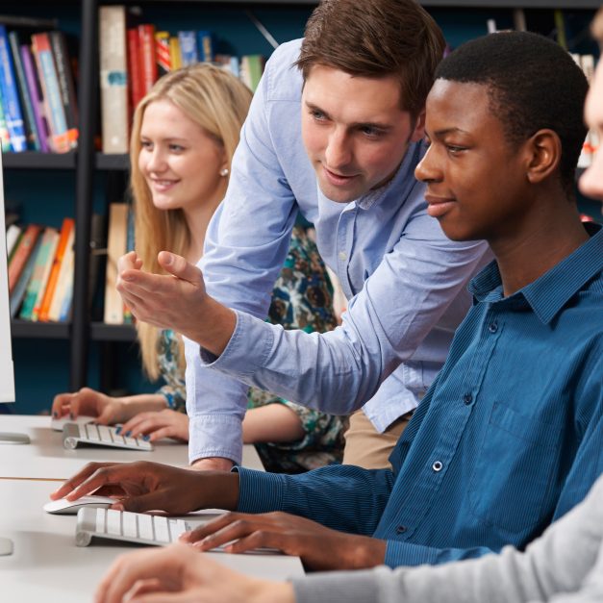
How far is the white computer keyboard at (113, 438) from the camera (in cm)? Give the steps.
Edges: (62, 440), (151, 443)
True size: about 13.6 cm
Size in pixels = sqrt((151 - 62)^2 + (443 - 440)^2) = 89 px
Focal length: about 1860 px
Depth = focal length * true size / size in pixels = 1860 * 13.6 / 89 = 284.2 cm
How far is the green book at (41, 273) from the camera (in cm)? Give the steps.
Edges: (53, 228), (26, 320)
True size: about 19.0 cm
Size in pixels = sqrt((53 - 26)^2 + (320 - 228)^2) = 96 px
Depth = focal length * true size / size in pixels = 1860 * 19.0 / 96 = 368.1 cm
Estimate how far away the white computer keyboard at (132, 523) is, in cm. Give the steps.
Edges: (76, 526), (190, 526)
True size: about 12.7 cm
Size in pixels = 190 - 76 = 114 px
Depth = focal length * true size / size in pixels = 1860 * 12.7 / 114 = 207.2 cm
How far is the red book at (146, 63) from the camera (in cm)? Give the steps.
Edges: (145, 24), (149, 91)
True size: about 13.1 cm
Size in pixels = sqrt((149 - 145)^2 + (91 - 24)^2) = 67 px
Depth = focal length * true size / size in pixels = 1860 * 13.1 / 67 = 363.7 cm
